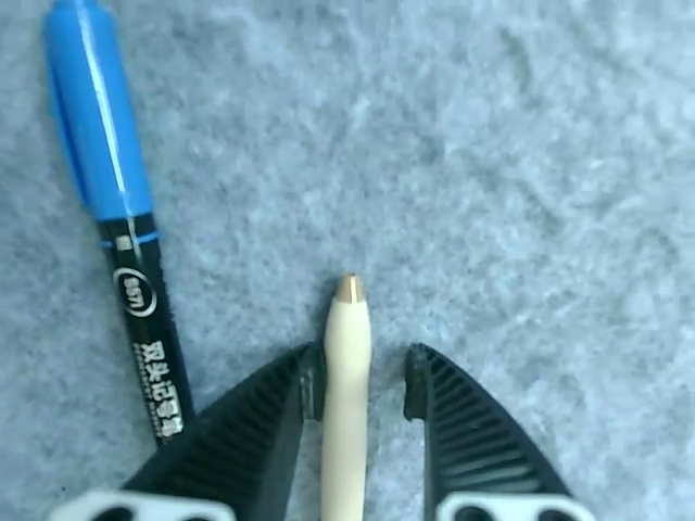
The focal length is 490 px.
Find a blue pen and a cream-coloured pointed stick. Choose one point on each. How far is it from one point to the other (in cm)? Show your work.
Blue pen: at (98, 130), depth ≈ 9.8 cm
Cream-coloured pointed stick: at (349, 330), depth ≈ 12.0 cm
Offset in the image plane ≈ 6.6 cm
Depth offset = 12.0 − 9.8 = 2.2 cm
Total distance = √(offset in the image plane² + depth offset²) = √(6.6² + 2.2²) = 7.0 cm
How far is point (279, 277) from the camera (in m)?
0.12
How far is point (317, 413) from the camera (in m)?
0.12
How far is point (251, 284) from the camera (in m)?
0.12
